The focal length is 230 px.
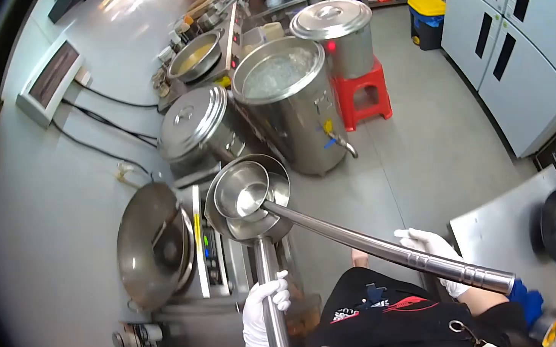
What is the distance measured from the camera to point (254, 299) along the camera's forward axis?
0.352 metres

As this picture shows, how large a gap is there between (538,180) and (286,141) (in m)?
1.190

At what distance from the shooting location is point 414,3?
1308mm

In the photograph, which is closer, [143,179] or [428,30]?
[143,179]

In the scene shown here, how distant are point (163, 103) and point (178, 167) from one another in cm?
56.7

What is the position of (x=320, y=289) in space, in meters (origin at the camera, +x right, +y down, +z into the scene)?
(0.225, 0.681, 1.231)

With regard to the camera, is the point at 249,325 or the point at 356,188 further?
the point at 356,188

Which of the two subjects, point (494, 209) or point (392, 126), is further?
point (392, 126)

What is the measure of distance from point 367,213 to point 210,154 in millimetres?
969

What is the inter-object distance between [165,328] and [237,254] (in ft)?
1.574

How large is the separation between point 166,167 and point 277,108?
23.97 inches

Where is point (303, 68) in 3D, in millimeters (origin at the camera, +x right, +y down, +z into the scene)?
(102, -485, 995)

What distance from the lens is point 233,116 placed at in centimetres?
103.3

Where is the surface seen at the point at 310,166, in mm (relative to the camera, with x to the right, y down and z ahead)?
(204, -45, 1445)

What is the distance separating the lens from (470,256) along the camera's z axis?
1.446 feet

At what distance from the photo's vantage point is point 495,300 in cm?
23.8

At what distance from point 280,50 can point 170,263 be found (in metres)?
1.089

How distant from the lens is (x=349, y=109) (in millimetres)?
1504

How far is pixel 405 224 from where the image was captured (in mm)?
1219

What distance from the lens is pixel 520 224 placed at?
15.07 inches

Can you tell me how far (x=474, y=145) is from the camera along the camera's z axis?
45.25 inches

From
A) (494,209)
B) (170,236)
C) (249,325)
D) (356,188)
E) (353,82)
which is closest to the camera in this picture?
(249,325)

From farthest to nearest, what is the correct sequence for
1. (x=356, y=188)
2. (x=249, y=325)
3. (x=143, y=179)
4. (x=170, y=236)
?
(x=356, y=188) > (x=143, y=179) > (x=170, y=236) > (x=249, y=325)
